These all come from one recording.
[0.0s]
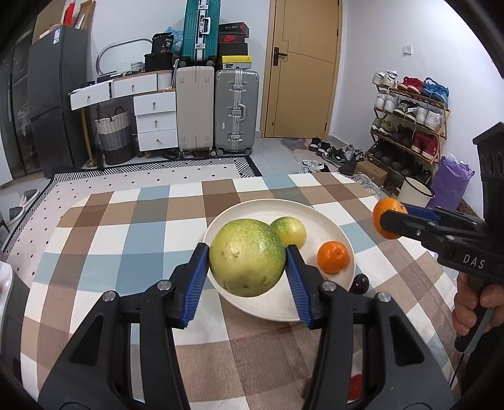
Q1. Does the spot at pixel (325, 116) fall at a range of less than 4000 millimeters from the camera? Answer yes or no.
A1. Yes

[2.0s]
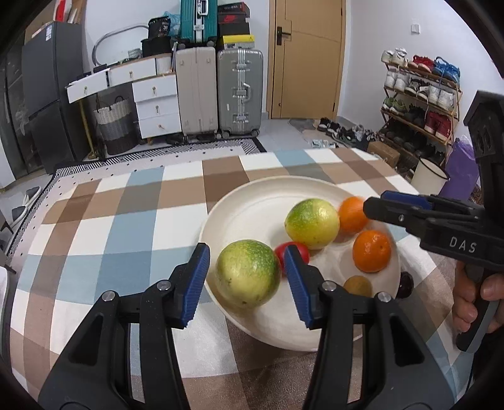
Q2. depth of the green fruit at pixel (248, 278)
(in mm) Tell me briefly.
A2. Estimated at 101 millimeters.

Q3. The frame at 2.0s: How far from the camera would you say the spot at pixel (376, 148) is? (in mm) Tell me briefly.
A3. Its depth is about 1216 millimeters.

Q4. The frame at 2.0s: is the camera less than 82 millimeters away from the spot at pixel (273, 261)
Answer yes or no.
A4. No

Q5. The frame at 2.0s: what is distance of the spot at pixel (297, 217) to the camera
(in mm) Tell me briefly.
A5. Depth: 164 millimeters.

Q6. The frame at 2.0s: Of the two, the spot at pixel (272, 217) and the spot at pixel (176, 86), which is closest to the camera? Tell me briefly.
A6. The spot at pixel (272, 217) is nearer the lens.

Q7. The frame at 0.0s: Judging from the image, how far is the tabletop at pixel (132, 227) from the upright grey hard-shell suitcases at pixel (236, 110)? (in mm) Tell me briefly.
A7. It comes to 1406 millimeters.

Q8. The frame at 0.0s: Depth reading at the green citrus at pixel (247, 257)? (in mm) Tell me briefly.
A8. 98 millimeters, roughly.

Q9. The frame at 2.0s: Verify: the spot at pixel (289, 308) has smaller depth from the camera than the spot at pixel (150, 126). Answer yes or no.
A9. Yes

